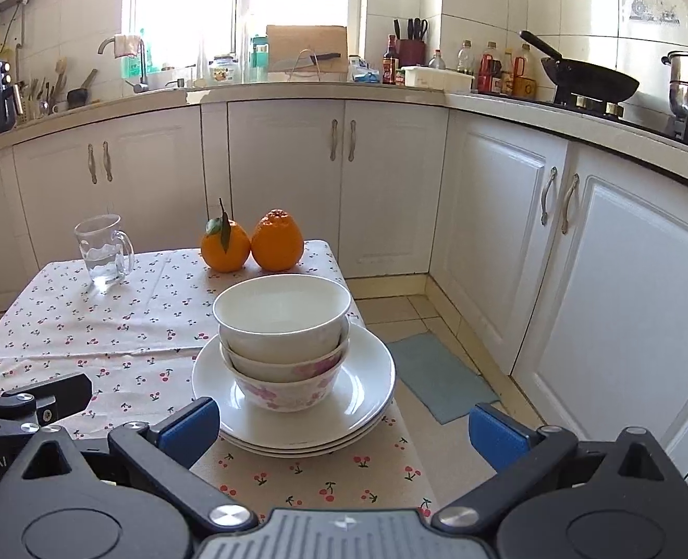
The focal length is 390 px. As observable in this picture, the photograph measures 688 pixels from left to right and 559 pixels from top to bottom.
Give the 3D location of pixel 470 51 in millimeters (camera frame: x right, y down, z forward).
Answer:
(507, -939, 1322)

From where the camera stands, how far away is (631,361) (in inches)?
23.26

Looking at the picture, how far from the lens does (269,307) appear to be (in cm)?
32.9

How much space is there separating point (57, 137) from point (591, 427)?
175.5 centimetres

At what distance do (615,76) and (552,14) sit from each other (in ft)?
2.35

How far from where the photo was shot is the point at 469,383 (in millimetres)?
1141

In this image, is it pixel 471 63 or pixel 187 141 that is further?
pixel 471 63

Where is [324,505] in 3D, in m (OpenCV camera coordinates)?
(-0.015, 0.169, 0.256)

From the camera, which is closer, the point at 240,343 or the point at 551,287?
the point at 240,343

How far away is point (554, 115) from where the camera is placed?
69.9cm

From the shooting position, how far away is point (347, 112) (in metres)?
1.20

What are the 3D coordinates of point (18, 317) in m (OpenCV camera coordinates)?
(-0.500, 0.043, 0.438)

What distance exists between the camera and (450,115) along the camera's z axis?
124.5 cm

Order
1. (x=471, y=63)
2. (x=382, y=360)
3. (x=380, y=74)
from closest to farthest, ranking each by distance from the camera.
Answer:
(x=382, y=360)
(x=471, y=63)
(x=380, y=74)

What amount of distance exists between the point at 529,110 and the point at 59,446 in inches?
38.38

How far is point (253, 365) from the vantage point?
0.27 m

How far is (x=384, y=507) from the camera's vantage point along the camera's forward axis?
0.839ft

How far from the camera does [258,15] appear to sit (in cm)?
142.5

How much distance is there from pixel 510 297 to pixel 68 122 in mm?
1468

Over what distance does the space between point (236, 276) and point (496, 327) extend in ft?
2.68

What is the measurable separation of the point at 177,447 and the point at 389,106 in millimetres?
1294

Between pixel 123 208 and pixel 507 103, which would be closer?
pixel 507 103

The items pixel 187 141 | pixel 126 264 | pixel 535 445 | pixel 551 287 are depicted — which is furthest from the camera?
pixel 187 141
